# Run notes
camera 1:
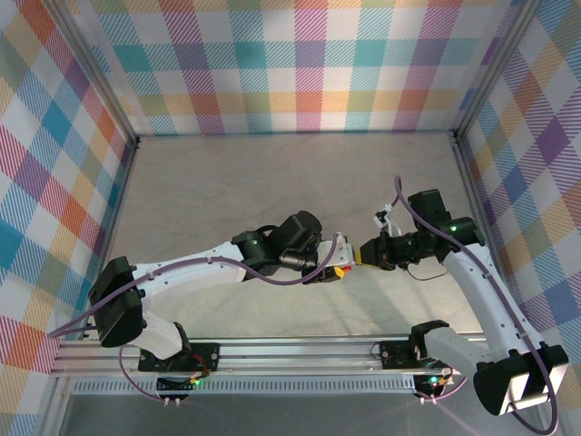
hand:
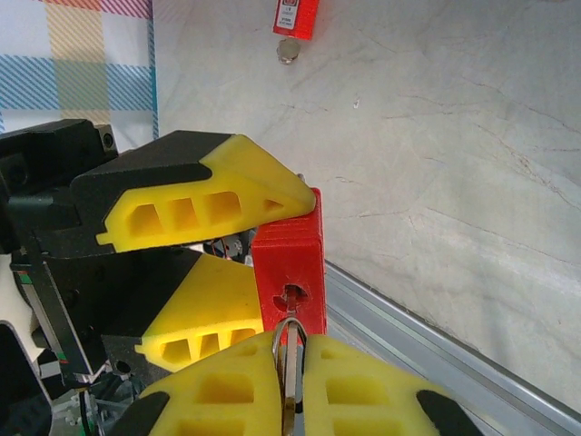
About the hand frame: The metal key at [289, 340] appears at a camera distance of 8.3cm.
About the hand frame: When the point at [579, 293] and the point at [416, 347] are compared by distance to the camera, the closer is the point at [579, 293].
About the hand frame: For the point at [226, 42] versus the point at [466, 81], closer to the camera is the point at [466, 81].
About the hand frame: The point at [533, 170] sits 22.0cm from the camera.
